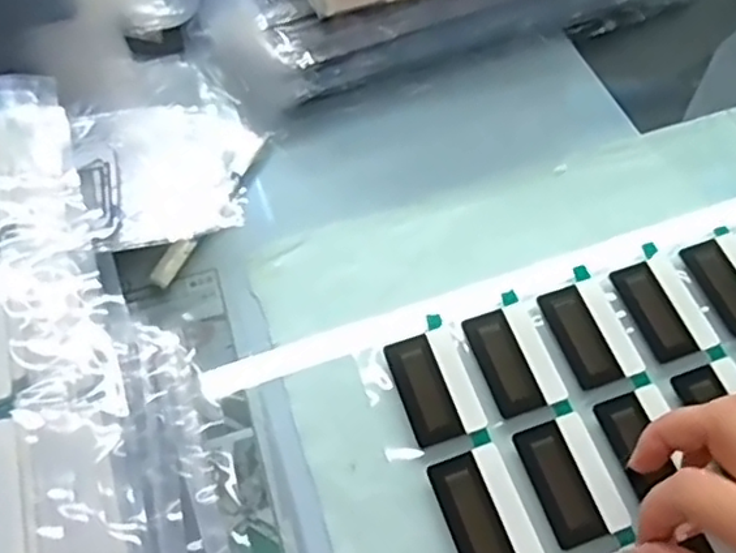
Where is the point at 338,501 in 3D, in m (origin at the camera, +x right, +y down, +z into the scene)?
(-0.013, 0.101, 0.342)

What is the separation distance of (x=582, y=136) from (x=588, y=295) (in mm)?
115

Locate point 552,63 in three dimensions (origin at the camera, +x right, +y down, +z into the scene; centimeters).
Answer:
(11.7, -13.4, 47.2)

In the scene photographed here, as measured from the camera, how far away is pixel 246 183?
16.89 inches

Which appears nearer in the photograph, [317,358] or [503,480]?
[503,480]

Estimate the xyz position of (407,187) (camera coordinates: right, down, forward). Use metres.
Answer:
(0.022, -0.051, 0.432)

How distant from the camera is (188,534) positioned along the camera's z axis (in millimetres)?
316

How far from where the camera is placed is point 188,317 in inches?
15.42

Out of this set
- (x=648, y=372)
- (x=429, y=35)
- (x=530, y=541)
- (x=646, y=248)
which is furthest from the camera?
(x=429, y=35)

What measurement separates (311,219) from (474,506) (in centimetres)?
17.9

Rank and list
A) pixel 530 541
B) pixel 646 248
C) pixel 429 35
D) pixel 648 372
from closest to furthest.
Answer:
pixel 530 541 < pixel 648 372 < pixel 646 248 < pixel 429 35

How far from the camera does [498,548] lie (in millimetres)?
323

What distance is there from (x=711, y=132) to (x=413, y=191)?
181mm

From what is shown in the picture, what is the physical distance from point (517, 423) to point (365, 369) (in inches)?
3.00

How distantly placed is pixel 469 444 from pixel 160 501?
0.444 ft

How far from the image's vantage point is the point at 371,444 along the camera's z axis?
1.153 ft

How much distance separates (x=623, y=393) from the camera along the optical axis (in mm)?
355

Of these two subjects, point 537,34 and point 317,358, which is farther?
point 537,34

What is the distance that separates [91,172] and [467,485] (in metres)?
0.228

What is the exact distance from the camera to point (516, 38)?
475 mm

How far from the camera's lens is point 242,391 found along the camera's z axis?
37.0 cm

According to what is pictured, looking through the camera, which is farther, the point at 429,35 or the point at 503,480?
the point at 429,35

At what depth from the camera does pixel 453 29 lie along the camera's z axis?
44.9 cm
